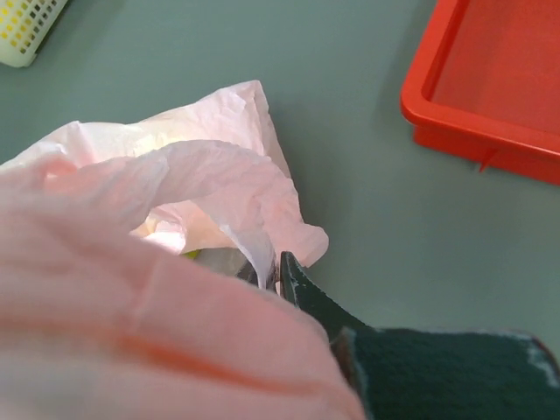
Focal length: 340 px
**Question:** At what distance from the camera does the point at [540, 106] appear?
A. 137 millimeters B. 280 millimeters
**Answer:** B

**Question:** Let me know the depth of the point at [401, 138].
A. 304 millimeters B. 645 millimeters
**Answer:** A

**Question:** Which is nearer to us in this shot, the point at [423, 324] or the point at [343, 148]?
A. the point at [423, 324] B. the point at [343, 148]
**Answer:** A

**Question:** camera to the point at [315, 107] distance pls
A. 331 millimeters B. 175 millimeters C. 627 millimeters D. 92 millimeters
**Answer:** A

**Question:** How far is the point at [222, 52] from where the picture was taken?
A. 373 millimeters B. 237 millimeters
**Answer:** A

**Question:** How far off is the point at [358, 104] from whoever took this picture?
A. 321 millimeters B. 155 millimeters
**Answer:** A

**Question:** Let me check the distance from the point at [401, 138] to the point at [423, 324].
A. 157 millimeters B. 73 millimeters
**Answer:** A

